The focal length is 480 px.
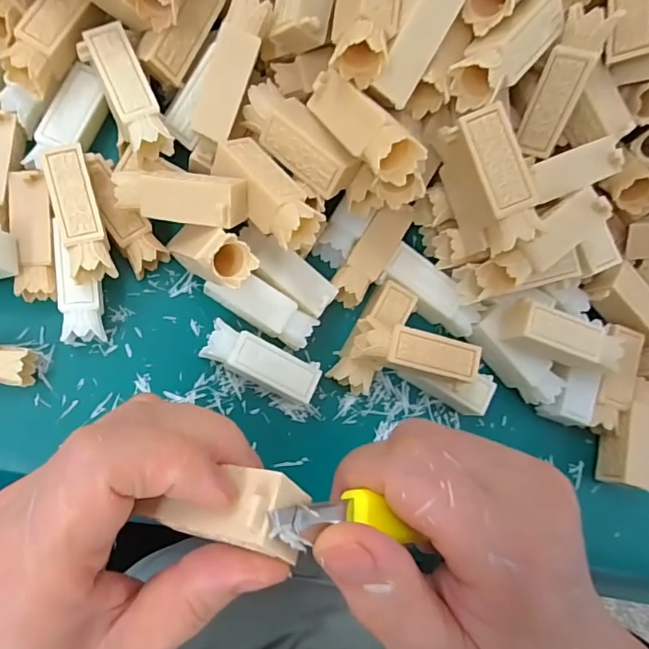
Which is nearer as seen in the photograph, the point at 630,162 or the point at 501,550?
the point at 501,550

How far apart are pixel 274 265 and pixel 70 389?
0.411ft

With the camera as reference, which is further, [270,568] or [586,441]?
[586,441]

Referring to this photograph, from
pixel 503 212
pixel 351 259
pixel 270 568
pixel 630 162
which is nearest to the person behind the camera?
pixel 270 568

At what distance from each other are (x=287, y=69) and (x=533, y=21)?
109 millimetres

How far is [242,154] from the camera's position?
0.768 ft

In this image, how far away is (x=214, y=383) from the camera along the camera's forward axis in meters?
0.26

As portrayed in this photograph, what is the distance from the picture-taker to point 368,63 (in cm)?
22.5

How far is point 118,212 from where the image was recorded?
23.7 centimetres

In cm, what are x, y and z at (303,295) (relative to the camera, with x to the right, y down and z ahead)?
(-1.3, -1.4, 25.8)

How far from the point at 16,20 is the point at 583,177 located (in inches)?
11.16

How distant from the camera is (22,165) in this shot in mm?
231

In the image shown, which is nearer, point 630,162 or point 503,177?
point 503,177

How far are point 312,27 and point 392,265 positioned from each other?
11.8 cm

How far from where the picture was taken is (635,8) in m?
0.26

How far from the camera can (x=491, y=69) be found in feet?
0.75

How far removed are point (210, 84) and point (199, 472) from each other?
0.19 m

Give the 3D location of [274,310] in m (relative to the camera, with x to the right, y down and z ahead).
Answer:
(-0.028, -0.006, 0.252)

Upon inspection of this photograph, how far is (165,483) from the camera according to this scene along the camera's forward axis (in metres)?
0.10

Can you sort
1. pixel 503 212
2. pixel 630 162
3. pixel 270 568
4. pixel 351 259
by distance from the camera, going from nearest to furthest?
pixel 270 568
pixel 503 212
pixel 351 259
pixel 630 162

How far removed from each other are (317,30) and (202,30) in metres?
0.06

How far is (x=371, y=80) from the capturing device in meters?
0.23

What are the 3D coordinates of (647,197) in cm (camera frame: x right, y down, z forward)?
(17.0, -6.6, 30.3)
